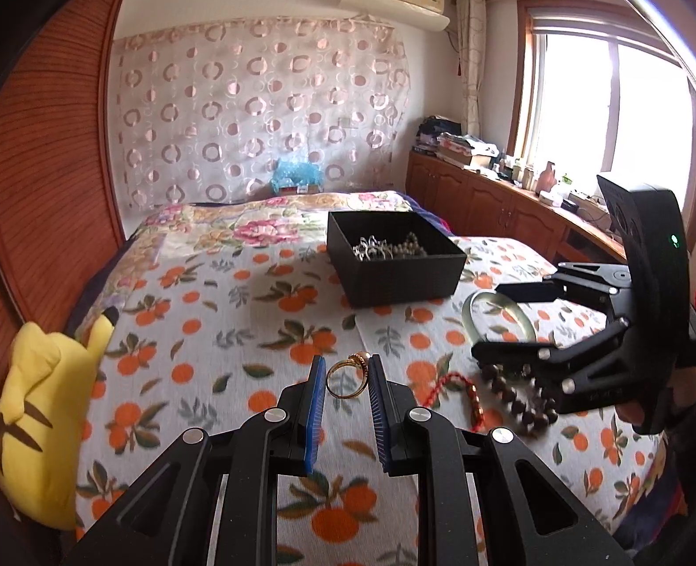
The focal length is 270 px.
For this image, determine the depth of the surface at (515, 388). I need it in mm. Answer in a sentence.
The surface at (515, 388) sits 198 mm from the camera.
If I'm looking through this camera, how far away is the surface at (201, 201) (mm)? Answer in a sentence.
In this image, the depth of the surface at (201, 201) is roughly 1799 mm.
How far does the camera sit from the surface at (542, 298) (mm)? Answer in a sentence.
The estimated depth of the surface at (542, 298) from the camera is 178 mm.
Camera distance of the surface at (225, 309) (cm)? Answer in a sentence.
The surface at (225, 309) has a depth from the camera of 25.6 cm.
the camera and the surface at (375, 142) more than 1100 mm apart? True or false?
True
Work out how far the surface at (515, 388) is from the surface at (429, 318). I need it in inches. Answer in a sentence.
As the crow flies, the surface at (515, 388) to the surface at (429, 318) is 4.5 in.
